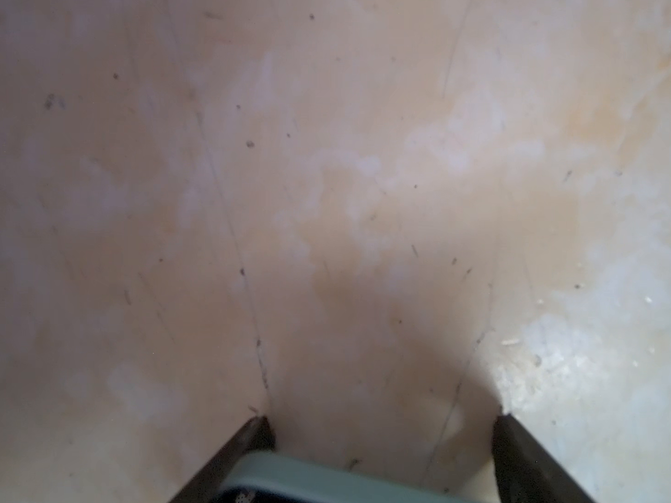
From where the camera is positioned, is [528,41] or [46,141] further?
[46,141]

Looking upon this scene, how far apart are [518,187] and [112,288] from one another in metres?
0.125

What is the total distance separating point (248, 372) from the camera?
0.331ft

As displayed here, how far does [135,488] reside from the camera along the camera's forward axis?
11.0 cm

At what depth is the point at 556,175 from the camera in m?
0.082

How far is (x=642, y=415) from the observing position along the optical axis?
0.083 meters

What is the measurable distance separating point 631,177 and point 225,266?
121mm

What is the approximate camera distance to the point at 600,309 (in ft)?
0.271

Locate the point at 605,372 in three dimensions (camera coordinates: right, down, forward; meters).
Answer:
(0.083, 0.035, 0.084)

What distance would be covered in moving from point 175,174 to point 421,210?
7.3 centimetres

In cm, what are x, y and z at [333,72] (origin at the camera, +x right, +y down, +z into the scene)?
(0.0, -4.7, 9.0)

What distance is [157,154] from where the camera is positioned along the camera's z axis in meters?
0.100

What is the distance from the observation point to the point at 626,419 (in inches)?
3.29

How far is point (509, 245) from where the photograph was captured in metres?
0.085

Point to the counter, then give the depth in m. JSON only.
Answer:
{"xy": [363, 176], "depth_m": 0.091}

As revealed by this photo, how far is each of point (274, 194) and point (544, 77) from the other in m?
0.083

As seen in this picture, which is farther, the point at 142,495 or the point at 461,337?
the point at 142,495
